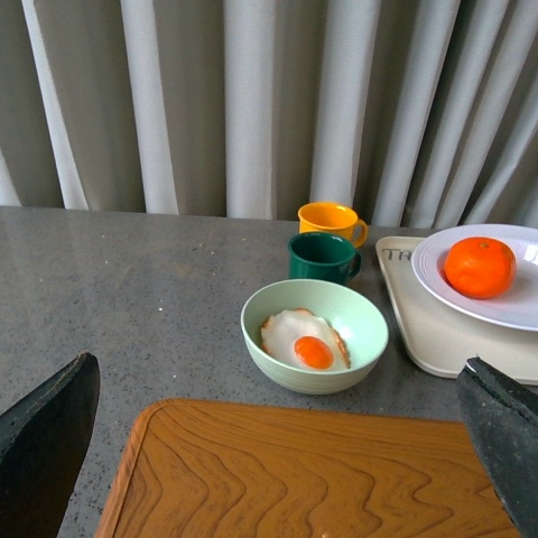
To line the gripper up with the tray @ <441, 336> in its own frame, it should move 21 cm to the right and 22 cm down.
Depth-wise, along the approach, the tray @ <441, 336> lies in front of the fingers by 30 cm.
